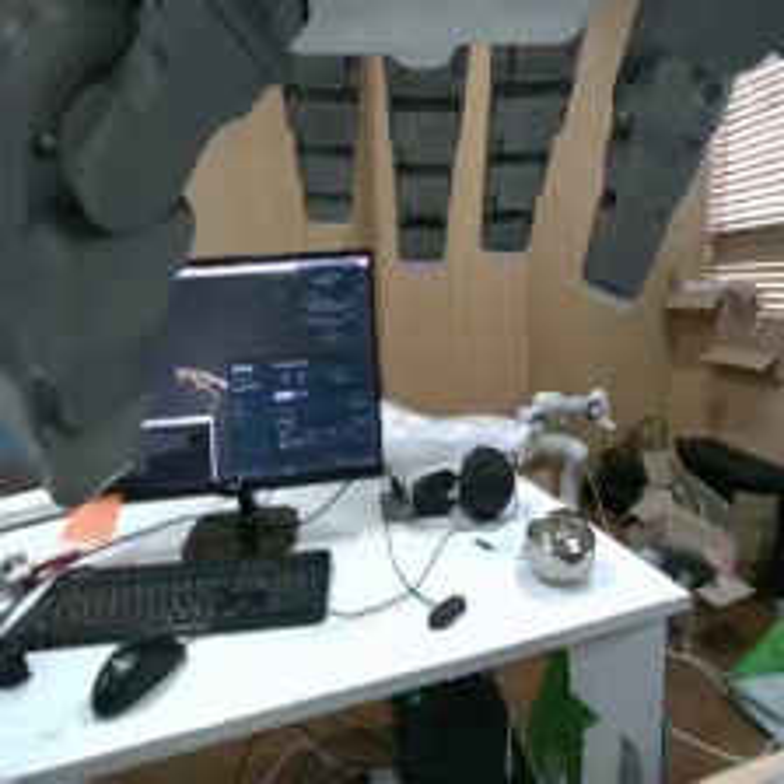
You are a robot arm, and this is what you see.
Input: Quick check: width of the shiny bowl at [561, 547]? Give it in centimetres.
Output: roughly 10.8 cm
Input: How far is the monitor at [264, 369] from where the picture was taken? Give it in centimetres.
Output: roughly 89.3 cm
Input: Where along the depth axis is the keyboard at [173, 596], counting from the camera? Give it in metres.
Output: roughly 0.725 m
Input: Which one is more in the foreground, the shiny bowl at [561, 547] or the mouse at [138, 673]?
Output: the mouse
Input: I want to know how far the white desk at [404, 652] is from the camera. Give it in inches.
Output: roughly 24.4 in
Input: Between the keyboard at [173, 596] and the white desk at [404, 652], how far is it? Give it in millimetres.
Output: roughly 366 mm
